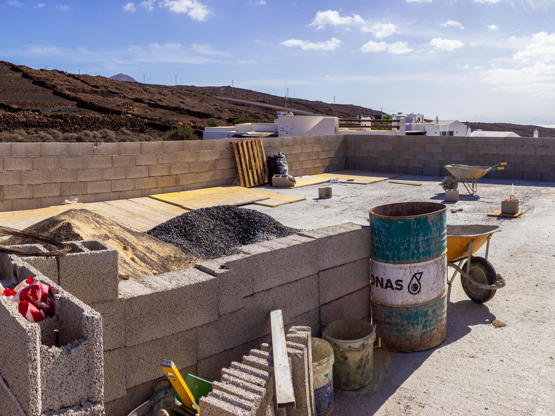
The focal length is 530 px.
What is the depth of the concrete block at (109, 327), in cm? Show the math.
Edges: (105, 301), (115, 348)
Real size ≈ 28.7 cm
Size in the image = sqrt((115 - 105)^2 + (348 - 301)^2) = 48 px
Distance from the camera = focal length * real size / size in the image = 530 * 28.7 / 48 = 316.9 cm
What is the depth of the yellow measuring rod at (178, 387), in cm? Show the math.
Edges: (164, 359), (196, 412)
Real size ≈ 36.6 cm
Size in the image = sqrt((196 - 164)^2 + (412 - 359)^2) = 62 px
Distance from the camera = focal length * real size / size in the image = 530 * 36.6 / 62 = 312.9 cm
